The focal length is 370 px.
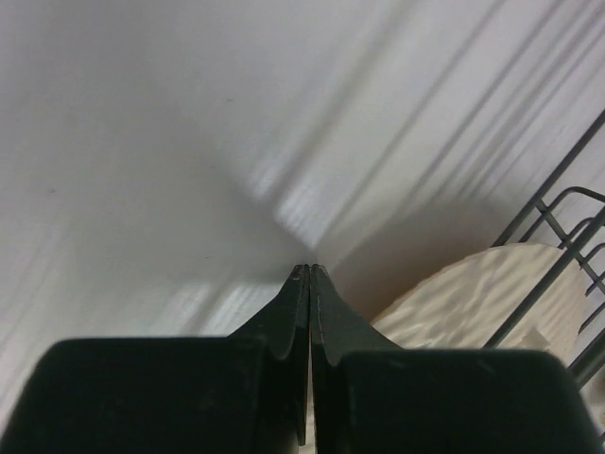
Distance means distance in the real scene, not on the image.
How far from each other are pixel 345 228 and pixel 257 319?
66 millimetres

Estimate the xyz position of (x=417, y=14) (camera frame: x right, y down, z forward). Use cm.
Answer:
(3.6, -7.0, 12.0)

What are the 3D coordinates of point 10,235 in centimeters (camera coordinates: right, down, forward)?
(-8.2, 0.2, 10.1)

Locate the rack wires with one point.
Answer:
[558,203]

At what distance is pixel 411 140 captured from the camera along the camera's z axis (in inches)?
5.55

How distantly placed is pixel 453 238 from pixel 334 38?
0.108m

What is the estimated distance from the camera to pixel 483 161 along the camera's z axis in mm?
161

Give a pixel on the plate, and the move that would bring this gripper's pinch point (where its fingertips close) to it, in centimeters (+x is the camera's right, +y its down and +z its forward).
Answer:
[463,298], offset (6.2, 0.9, -0.1)

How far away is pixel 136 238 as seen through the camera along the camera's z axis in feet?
0.378

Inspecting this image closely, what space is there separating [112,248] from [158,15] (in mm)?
67

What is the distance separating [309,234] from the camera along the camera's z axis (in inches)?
5.54

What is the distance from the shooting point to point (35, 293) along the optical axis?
0.110 metres

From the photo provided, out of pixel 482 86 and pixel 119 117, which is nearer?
pixel 119 117

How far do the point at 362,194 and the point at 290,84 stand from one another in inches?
1.98

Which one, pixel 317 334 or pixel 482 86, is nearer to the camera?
pixel 317 334

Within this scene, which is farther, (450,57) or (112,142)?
(450,57)

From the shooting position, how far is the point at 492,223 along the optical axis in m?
0.182

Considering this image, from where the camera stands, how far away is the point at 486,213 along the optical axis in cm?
17.7

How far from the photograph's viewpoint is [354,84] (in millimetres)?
122
